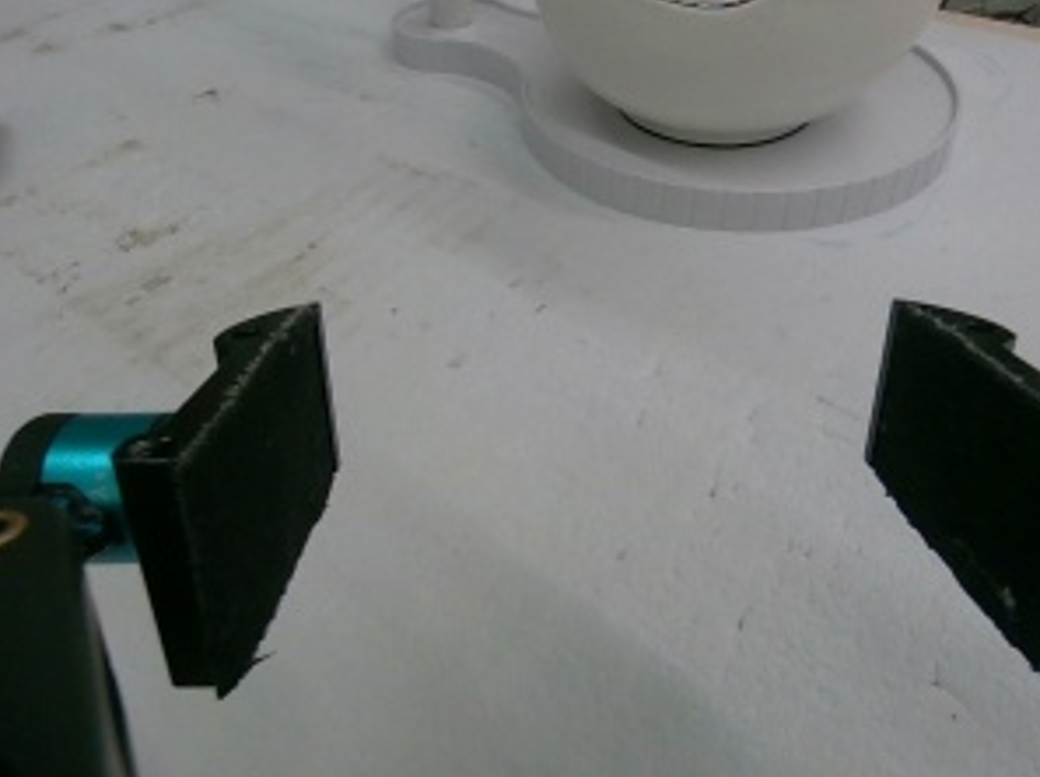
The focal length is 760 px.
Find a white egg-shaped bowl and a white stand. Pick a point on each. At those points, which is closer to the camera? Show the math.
White egg-shaped bowl: pixel (726, 68), depth ≈ 22.3 cm
White stand: pixel (835, 173), depth ≈ 25.2 cm
Comparison: 22.3 < 25.2
Closer to the camera: white egg-shaped bowl
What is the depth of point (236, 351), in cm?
9.3
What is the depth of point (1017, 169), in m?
0.273
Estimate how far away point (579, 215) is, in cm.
26.2
